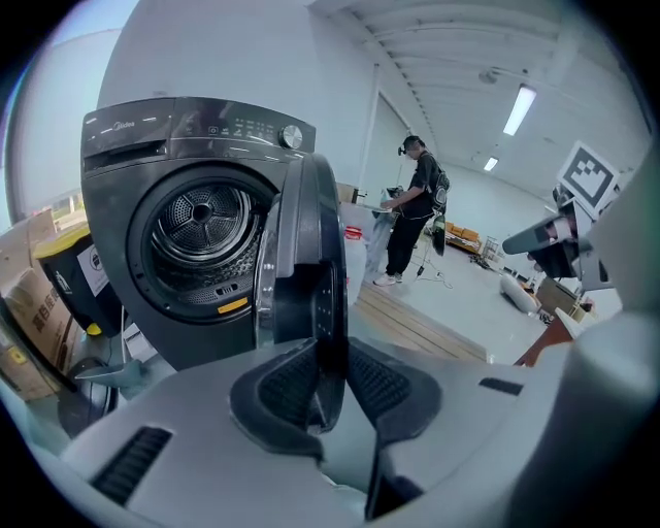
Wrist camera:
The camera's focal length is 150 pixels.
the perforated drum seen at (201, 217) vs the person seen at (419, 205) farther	The person
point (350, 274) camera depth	0.94 m
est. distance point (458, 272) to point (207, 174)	3.55 m
